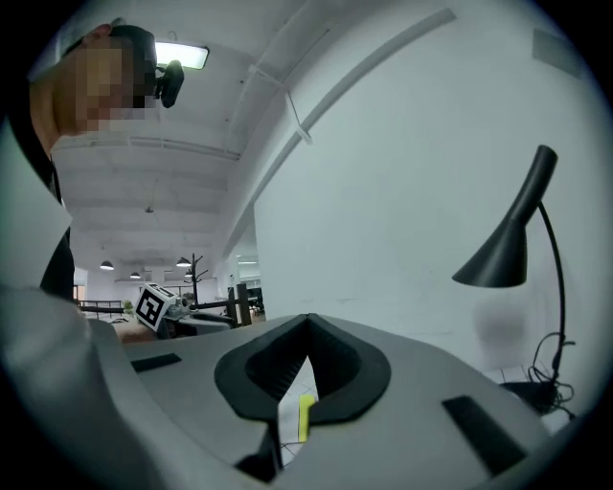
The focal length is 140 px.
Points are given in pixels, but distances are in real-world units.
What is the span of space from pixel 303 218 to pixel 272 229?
43.5 centimetres

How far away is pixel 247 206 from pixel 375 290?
5.435ft

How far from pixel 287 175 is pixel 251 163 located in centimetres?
98.3

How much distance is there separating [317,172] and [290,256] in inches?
22.15

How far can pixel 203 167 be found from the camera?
2.331 meters

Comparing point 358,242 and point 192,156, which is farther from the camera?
point 192,156

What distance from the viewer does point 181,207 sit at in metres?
3.181

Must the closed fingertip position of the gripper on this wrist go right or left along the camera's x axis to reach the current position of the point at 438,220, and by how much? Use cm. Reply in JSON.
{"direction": "right", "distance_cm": 40.7}

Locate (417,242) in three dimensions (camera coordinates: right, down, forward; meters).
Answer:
(0.355, -0.008, 0.413)

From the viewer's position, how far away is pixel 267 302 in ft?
4.218

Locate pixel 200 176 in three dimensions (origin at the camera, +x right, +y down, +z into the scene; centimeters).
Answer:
(-235.2, -148.3, 252.9)

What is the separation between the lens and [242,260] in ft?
15.221

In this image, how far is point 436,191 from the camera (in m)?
0.358

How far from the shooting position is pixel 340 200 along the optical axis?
0.664m

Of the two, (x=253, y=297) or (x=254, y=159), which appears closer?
(x=254, y=159)

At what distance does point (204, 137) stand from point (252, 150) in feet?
3.168

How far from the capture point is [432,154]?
349 mm

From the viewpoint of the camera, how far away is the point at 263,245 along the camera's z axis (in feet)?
4.444

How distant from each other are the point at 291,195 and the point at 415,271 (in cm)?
86.8

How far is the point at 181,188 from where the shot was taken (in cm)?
259.2

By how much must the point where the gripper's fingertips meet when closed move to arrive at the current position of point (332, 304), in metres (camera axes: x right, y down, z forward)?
(0.124, 0.246, 0.578)

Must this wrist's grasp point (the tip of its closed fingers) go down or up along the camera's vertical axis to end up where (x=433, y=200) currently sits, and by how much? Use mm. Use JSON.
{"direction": "up", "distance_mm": 195}

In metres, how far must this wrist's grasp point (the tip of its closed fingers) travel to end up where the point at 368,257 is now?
0.510

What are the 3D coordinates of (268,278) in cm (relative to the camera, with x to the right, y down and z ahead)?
(-36.9, 30.1, 126.7)

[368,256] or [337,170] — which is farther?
[337,170]

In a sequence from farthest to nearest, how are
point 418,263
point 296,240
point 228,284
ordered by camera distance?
point 228,284 → point 296,240 → point 418,263

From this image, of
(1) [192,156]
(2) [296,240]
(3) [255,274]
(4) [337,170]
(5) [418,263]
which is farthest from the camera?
(3) [255,274]
